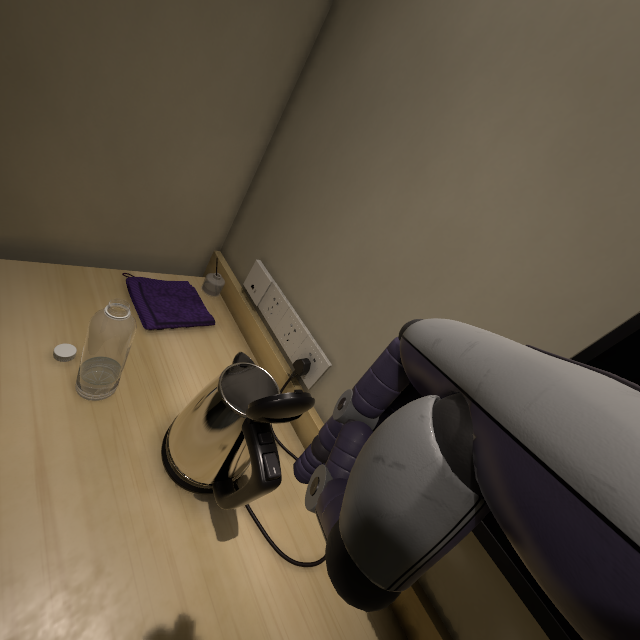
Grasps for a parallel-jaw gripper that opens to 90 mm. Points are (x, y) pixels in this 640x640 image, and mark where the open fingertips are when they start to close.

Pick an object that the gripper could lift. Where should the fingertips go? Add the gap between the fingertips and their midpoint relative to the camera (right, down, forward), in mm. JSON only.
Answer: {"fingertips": [[43, 353], [85, 355]], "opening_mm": 56, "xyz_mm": [-441, 59, 522]}

